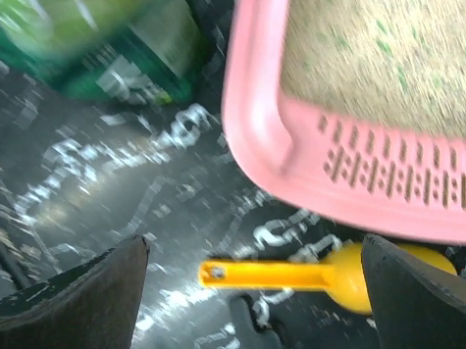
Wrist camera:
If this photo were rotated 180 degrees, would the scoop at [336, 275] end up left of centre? Yes.
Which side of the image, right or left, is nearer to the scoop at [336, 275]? Right.
